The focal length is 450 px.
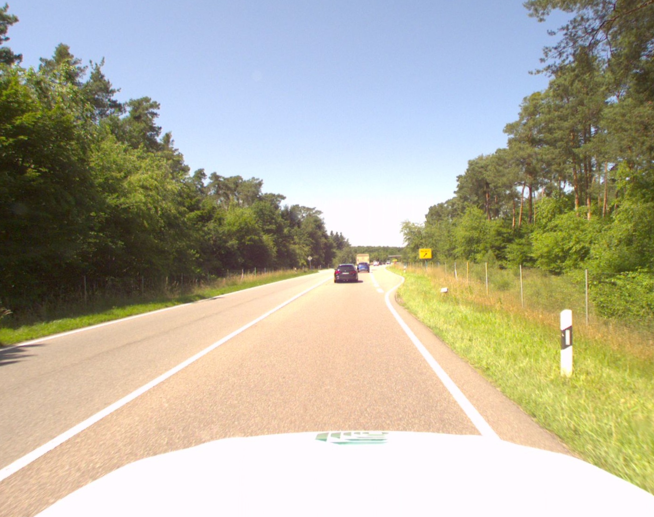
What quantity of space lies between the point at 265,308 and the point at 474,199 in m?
66.0

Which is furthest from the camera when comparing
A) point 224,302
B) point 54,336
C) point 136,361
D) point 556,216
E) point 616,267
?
point 556,216

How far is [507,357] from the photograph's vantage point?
6550 mm

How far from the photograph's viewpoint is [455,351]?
25.0ft

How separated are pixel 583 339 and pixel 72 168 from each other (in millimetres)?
18374

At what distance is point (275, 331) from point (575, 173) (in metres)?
41.0

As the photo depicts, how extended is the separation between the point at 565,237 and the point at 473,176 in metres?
40.8

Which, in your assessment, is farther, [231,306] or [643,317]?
[231,306]

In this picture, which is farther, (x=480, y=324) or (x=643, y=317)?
(x=643, y=317)

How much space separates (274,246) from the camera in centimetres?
7261

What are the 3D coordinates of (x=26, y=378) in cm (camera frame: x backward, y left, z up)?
(-632, 406, -161)

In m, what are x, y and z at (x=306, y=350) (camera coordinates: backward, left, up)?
(-8.11, 0.34, -1.63)

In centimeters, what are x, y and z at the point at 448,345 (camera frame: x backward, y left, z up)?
(-820, -225, -158)

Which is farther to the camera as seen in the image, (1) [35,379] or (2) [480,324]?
(2) [480,324]

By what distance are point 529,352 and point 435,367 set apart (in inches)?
64.8

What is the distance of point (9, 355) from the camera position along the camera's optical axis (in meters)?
8.28

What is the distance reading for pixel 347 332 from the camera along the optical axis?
10.0 meters

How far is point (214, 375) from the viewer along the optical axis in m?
6.40

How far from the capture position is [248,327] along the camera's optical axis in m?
10.9

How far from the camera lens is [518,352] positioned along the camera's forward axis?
278 inches

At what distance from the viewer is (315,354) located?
7.59 metres

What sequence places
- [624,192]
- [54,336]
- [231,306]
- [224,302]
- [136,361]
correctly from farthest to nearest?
[624,192], [224,302], [231,306], [54,336], [136,361]

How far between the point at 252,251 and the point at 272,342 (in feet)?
165
